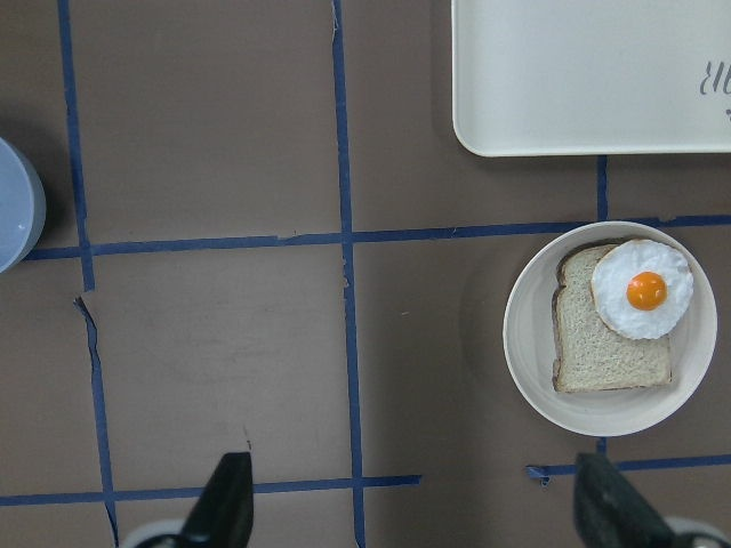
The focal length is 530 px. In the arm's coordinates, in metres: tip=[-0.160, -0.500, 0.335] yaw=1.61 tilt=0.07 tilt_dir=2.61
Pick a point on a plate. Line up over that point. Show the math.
Plate: at (612, 411)
Spot straight below the gripper: (371, 318)
Offset right in the picture: about 0.227 m
Offset up in the picture: about -0.095 m
Picture right, in the arm's axes = (cos(yaw), sin(yaw)) = (cos(1.61), sin(1.61)) = (-0.039, 0.999)
Picture up, in the arm's axes = (-sin(yaw), cos(yaw)) = (-0.999, -0.039)
Move = offset right * picture right + offset up * picture up = 0.227 * (-0.039, 0.999) + (-0.095) * (-0.999, -0.039) = (0.086, 0.230) m
Goal = tip + move = (-0.160, -0.500) + (0.086, 0.230) = (-0.074, -0.270) m
Length of the move = sqrt(0.086^2 + 0.230^2) = 0.246 m
Lined up to begin with (within 0.02 m)? 0.246 >= 0.02, so no
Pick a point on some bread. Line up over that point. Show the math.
Bread: at (595, 359)
Spot straight below the gripper: (371, 318)
Offset right in the picture: about 0.207 m
Offset up in the picture: about -0.042 m
Picture right, in the arm's axes = (cos(yaw), sin(yaw)) = (cos(1.61), sin(1.61)) = (-0.039, 0.999)
Picture up, in the arm's axes = (-sin(yaw), cos(yaw)) = (-0.999, -0.039)
Move = offset right * picture right + offset up * picture up = 0.207 * (-0.039, 0.999) + (-0.042) * (-0.999, -0.039) = (0.034, 0.208) m
Goal = tip + move = (-0.160, -0.500) + (0.034, 0.208) = (-0.126, -0.292) m
Length of the move = sqrt(0.034^2 + 0.208^2) = 0.211 m
Lined up to begin with (within 0.02 m)? 0.211 >= 0.02, so no
